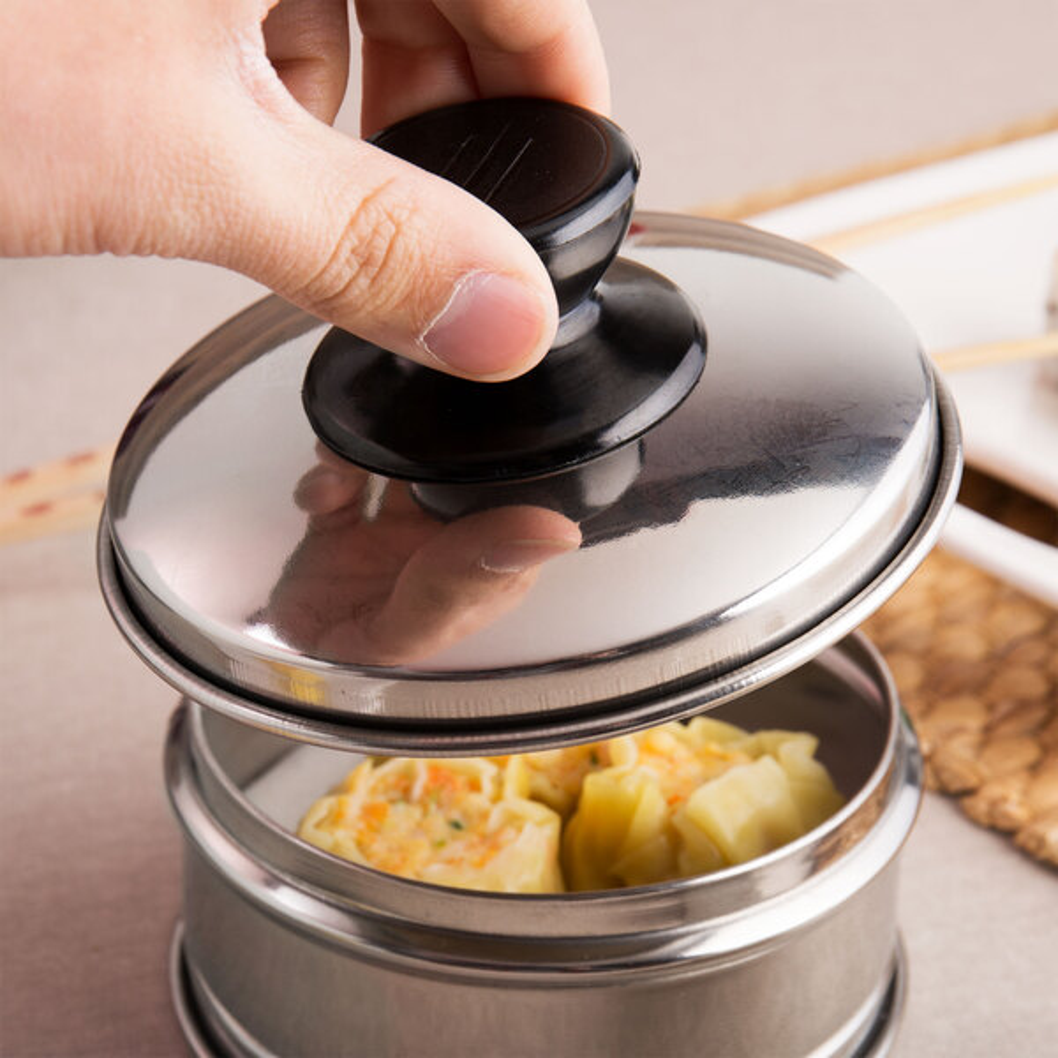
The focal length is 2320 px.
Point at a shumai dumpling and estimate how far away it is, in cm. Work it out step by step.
Pixel: (693, 803)
Edge pixels: (563, 841), (820, 767)
Size in the image = √((820 − 563)² + (841 − 767)²) = 267 px
Actual size ≈ 4.6 cm
Distance from the camera = focal length × actual size ÷ size in the image = 2320 × 4.6 ÷ 267 = 40.0 cm
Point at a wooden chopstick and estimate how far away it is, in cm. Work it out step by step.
Pixel: (930, 216)
Edge pixels: (815, 247), (1057, 180)
Size in the image = √((1057 − 815)² + (247 − 180)²) = 251 px
Actual size ≈ 6.2 cm
Distance from the camera = focal length × actual size ÷ size in the image = 2320 × 6.2 ÷ 251 = 57.3 cm
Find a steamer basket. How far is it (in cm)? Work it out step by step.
Pixel: (547, 949)
Edge pixels: (182, 933), (891, 901)
Size in the image = √((891 − 182)² + (933 − 901)²) = 710 px
Actual size ≈ 11.5 cm
Distance from the camera = focal length × actual size ÷ size in the image = 2320 × 11.5 ÷ 710 = 37.6 cm
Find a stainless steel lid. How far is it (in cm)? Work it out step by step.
Pixel: (595, 618)
Edge pixels: (115, 603), (954, 448)
Size in the image = √((954 − 115)² + (603 − 448)²) = 853 px
Actual size ≈ 12.4 cm
Distance from the camera = focal length × actual size ÷ size in the image = 2320 × 12.4 ÷ 853 = 33.7 cm
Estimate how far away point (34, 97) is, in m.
0.315
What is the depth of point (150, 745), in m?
0.510
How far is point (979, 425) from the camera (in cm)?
49.5
